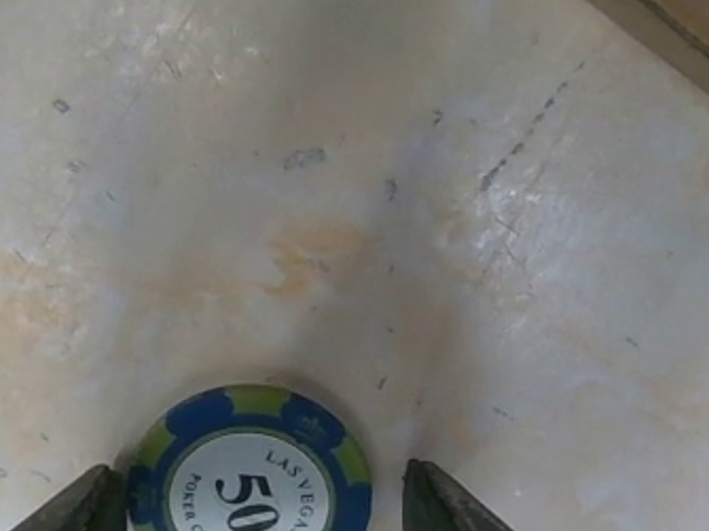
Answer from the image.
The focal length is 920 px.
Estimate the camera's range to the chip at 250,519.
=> 5.5 in
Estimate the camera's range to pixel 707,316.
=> 5.7 in
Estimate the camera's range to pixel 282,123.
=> 5.2 in
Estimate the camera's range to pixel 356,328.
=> 5.5 in
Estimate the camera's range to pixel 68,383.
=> 5.5 in
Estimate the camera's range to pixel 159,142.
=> 5.1 in
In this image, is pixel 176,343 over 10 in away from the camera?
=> nope
